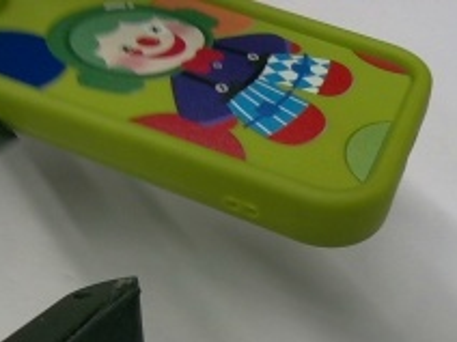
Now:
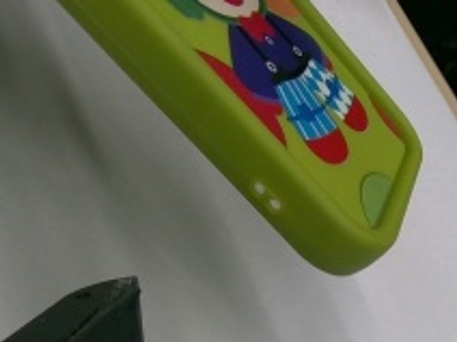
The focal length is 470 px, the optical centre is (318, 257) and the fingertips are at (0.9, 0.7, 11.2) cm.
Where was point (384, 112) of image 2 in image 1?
[377, 58]
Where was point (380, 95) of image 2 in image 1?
[367, 44]
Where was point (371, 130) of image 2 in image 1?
[359, 83]
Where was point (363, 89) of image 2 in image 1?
[344, 48]
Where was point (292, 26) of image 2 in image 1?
[245, 38]
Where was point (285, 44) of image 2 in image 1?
[237, 58]
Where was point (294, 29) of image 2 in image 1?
[248, 38]
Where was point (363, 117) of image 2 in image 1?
[346, 76]
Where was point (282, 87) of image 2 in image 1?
[236, 99]
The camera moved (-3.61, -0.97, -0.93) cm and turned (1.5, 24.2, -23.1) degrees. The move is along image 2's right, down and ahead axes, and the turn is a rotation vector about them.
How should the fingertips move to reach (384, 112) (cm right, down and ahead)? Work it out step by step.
Same point in image 1: (377, 58)
Lens distortion: small
Without the rotation = (377, 58) rotated by (-1.5, -24.2, 23.1) degrees = (253, 71)
Disparity in x = 253 - 384 = -131 px
Pixels from centre = 253 - 318 = -65 px
Depth = (focal length · move right - pixels from centre · move ahead) / disparity = (470 · (-3.61) - (-65) · (-0.93)) / (-131) = (-1696.7 - 60.45) / (-131) = -1757.15 / (-131) = 13.4 cm
Right of the camera = (x - centre x) · depth / focal length = (384 - 318) · 13.4 / 470 = 1.9 cm
Down from the camera = (y - centre y) · depth / focal length = (112 - 257) · 13.4 / 470 = -4.1 cm
From the fingertips = (right, down, depth) - fingertips = (1.9, -4.1, 13.4) - (0.9, 0.7, 11.2) = (1.0, -4.8, 2.2) cm
If I closed now, would that point be between the fingertips? no
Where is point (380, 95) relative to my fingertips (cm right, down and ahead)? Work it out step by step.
Same point in image 1: (367, 44)
Lens distortion: small
Without the rotation = (367, 44) rotated by (-1.5, -24.2, 23.1) degrees = (249, 53)
Disparity in x = 249 - 380 = -131 px
Pixels from centre = 249 - 318 = -69 px
Depth = (focal length · move right - pixels from centre · move ahead) / disparity = (470 · (-3.61) - (-69) · (-0.93)) / (-131) = (-1696.7 - 64.17) / (-131) = -1760.87 / (-131) = 13.4 cm
Right of the camera = (x - centre x) · depth / focal length = (380 - 318) · 13.4 / 470 = 1.8 cm
Down from the camera = (y - centre y) · depth / focal length = (95 - 257) · 13.4 / 470 = -4.6 cm
From the fingertips = (right, down, depth) - fingertips = (1.8, -4.6, 13.4) - (0.9, 0.7, 11.2) = (0.9, -5.3, 2.2) cm
If I closed now, would that point be between the fingertips? no
